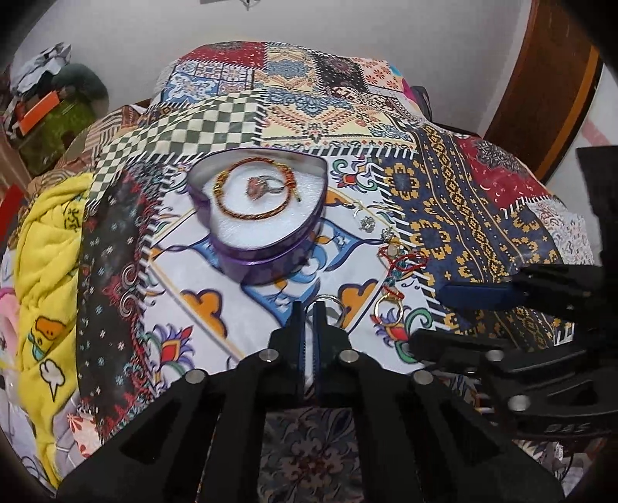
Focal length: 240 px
nearer the camera? the spot at pixel x=253, y=75 or the spot at pixel x=285, y=329
Answer in JSON.
=> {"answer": "spot at pixel x=285, y=329"}
nearer the camera? the spot at pixel x=136, y=279 or the spot at pixel x=270, y=122
Answer in JSON.
=> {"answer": "spot at pixel x=136, y=279"}
nearer the camera? the spot at pixel x=482, y=322 or the spot at pixel x=429, y=159
Answer in JSON.
=> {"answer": "spot at pixel x=482, y=322"}
In this picture, how far from the camera is the spot at pixel x=476, y=279? In cm, please. Answer in JSON.
=> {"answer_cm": 15.8}
The spot at pixel x=482, y=322 from the spot at pixel x=270, y=122, distance? In cm, please. Answer in JSON.
=> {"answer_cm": 26.9}
What is the direct line distance between the spot at pixel x=253, y=75 and the spot at pixel x=429, y=159? In cm, please. Answer in JSON.
=> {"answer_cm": 49.5}
Let me check the distance from the spot at pixel x=136, y=279 to the spot at pixel x=285, y=329. In cm, please. Answer in JSON.
=> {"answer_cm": 12.2}
